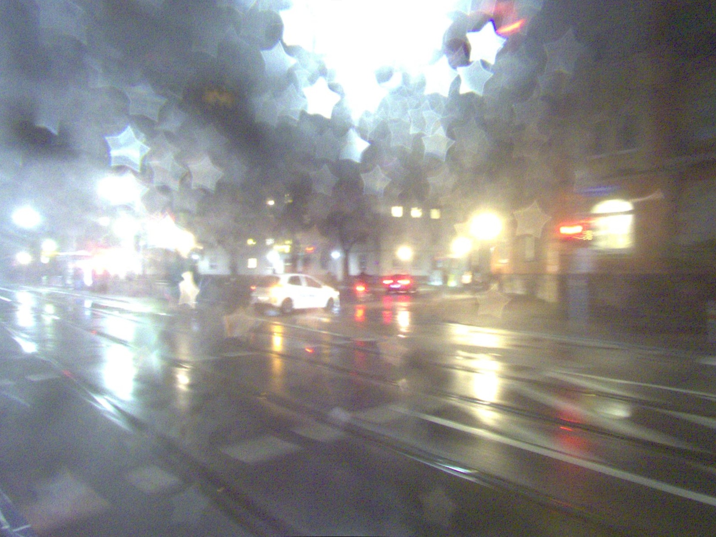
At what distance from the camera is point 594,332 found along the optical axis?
1185cm

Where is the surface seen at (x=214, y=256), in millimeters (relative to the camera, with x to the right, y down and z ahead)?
(-21597, -1778, 66335)

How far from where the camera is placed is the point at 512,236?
31.5m

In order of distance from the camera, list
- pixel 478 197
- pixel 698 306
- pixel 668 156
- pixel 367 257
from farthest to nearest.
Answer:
pixel 367 257 → pixel 478 197 → pixel 668 156 → pixel 698 306

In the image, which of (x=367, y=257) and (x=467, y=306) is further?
(x=367, y=257)

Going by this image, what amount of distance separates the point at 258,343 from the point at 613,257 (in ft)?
48.0

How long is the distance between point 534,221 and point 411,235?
28.1 m

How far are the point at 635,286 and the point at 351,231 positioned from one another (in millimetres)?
42998

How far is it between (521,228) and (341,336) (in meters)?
23.4

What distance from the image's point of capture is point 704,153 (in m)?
15.2

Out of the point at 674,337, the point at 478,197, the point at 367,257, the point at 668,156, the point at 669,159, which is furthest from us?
the point at 367,257

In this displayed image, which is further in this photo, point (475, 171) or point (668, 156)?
point (475, 171)

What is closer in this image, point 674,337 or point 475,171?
point 674,337

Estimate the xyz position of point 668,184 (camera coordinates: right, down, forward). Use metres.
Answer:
(11.76, -3.09, 17.44)

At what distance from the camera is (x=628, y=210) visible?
733 inches

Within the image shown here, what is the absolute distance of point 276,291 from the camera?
50.8ft

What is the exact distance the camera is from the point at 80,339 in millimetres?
9377

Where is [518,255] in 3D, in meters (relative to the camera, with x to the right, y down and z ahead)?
(10.87, -0.86, 30.79)

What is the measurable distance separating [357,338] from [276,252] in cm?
5582

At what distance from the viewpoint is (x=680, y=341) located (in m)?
10.5

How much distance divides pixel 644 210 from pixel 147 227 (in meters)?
57.0

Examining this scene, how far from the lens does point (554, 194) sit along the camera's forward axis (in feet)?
68.9

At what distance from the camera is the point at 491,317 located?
1546 centimetres
